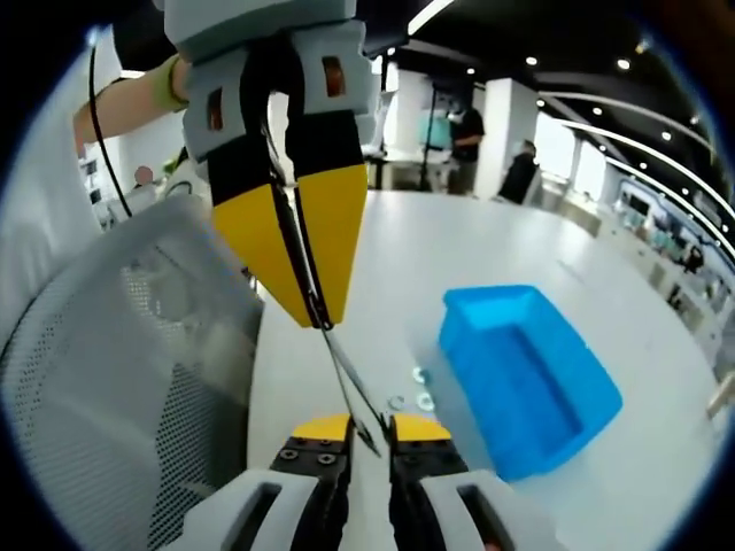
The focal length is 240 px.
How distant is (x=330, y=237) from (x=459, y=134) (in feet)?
7.61

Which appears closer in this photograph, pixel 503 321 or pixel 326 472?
pixel 326 472

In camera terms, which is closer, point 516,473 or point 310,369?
point 516,473

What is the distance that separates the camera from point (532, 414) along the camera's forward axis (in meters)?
0.16

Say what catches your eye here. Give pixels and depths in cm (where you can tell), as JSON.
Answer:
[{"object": "blue container", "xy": [521, 369], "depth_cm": 19.8}, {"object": "tweezers", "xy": [353, 375]}]

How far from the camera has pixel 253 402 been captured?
0.16 meters

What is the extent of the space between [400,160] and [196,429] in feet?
6.72

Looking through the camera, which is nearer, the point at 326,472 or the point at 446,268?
the point at 326,472

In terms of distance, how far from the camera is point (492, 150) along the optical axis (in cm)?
282.8

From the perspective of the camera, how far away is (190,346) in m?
0.17

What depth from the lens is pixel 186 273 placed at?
0.18 meters

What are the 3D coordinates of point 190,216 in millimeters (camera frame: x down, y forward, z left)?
(-78, 185, 179)

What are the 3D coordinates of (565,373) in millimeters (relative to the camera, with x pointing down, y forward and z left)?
(76, 169, -188)

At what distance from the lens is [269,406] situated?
16.3 cm

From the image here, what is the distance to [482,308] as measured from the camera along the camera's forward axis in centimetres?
22.4

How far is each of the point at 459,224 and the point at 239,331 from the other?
49.3cm

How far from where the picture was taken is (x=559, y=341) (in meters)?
0.18

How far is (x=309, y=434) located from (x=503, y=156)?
3.78 metres
